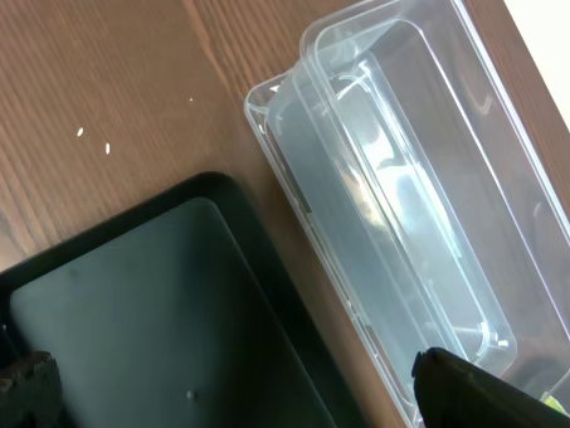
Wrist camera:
* **hand lateral shift for the matte black tray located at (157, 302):** Left 5.4 cm
* **the matte black tray approach depth from the fingertips:** 16.8 cm
